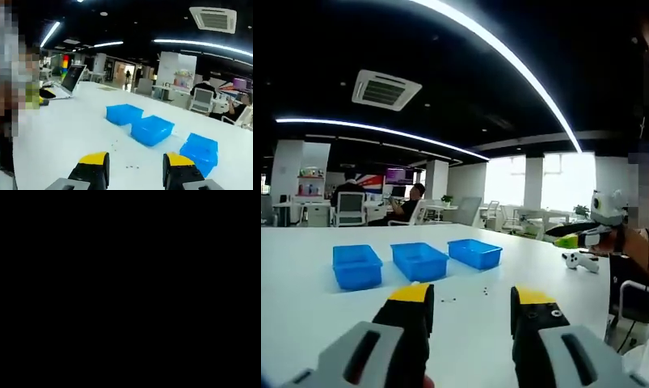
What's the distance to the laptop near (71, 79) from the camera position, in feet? 2.9 ft.
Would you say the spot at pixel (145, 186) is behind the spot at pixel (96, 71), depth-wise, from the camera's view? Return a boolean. False
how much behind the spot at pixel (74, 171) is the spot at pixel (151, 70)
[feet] 15.5 ft.
